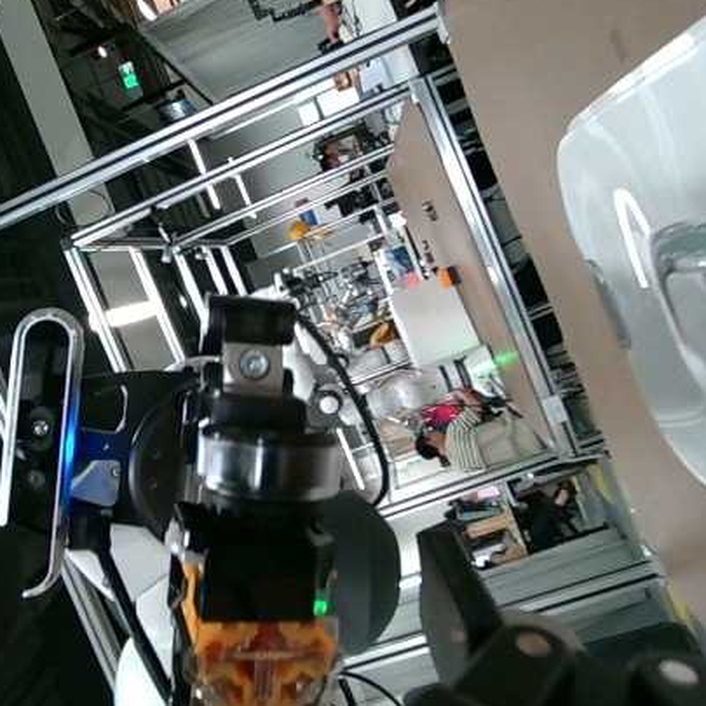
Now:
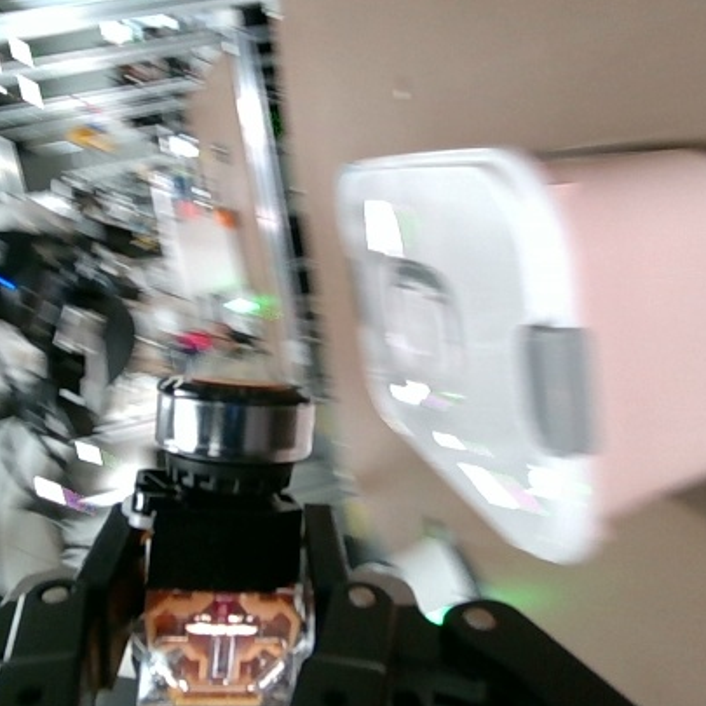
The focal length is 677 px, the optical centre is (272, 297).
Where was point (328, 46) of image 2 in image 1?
[514, 42]
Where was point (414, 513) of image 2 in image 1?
out of view
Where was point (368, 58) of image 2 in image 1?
[564, 31]
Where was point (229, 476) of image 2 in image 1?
moved
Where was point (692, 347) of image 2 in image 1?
out of view
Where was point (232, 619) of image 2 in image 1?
moved
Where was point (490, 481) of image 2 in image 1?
out of view
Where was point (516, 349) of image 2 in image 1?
out of view
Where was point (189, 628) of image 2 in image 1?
moved
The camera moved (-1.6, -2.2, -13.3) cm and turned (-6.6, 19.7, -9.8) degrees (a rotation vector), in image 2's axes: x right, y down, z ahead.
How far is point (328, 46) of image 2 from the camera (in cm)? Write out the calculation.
In image 1: (514, 42)
Lens distortion: small
Without the rotation = (514, 42) rotated by (6.6, -19.7, 9.8) degrees = (322, -5)
Disparity in y = -5 - 46 = -51 px
Pixels from centre = -5 - 297 = -302 px
Depth = (focal length * move down - pixels from centre * move ahead) / disparity = (677 * (-2.2) - (-302) * (-13.3)) / (-51) = (-1489.4 - 4016.6) / (-51) = -5506 / (-51) = 108.0 cm
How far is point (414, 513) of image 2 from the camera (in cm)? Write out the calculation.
In image 1: out of view, so can't triangulate
Depth by eye: about 116.6 cm
